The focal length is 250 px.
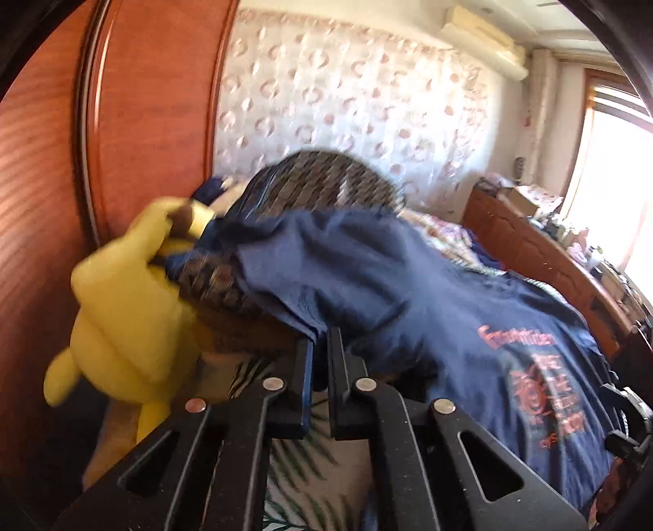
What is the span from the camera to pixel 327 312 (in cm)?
14.4

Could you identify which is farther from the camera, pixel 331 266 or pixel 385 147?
pixel 385 147

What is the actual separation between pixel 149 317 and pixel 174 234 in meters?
0.157

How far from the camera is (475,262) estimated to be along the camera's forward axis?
3.516 feet

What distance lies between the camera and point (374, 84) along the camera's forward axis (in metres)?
1.478

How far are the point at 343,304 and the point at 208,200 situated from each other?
2.994 ft

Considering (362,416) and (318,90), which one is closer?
(362,416)

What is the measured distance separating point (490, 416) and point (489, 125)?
8.006 feet

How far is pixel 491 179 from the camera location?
68.48 inches

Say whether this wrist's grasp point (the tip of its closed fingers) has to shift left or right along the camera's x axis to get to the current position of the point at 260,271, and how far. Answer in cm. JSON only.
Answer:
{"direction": "left", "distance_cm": 3.5}

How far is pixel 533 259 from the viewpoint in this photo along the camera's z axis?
124.4 cm

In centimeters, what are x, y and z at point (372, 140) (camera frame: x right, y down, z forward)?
(41.4, -105.9, 176.5)

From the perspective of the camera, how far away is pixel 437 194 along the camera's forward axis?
1.979 m

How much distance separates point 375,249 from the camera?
0.746 feet

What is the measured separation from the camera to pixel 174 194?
742mm

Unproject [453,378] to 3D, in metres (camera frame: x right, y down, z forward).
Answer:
(0.118, 0.092, 0.188)

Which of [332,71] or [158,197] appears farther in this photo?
[332,71]

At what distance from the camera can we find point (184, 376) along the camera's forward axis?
29.9 centimetres

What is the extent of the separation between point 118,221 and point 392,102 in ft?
6.357

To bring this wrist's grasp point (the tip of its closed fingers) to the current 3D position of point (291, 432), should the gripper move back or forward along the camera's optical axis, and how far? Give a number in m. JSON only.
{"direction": "back", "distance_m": 0.069}

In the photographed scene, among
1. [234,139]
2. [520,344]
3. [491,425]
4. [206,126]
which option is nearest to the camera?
[491,425]

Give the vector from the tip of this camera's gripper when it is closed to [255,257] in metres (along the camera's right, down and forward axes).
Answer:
(-0.040, -0.045, 0.023)

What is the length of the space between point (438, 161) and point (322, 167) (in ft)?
6.451

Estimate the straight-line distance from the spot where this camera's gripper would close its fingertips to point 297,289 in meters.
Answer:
0.033

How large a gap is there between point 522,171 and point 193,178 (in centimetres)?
249.5

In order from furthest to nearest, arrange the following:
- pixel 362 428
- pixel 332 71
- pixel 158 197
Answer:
1. pixel 332 71
2. pixel 158 197
3. pixel 362 428

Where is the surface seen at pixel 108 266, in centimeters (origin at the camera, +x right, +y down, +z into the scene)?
(-26.2, -1.1, 23.0)
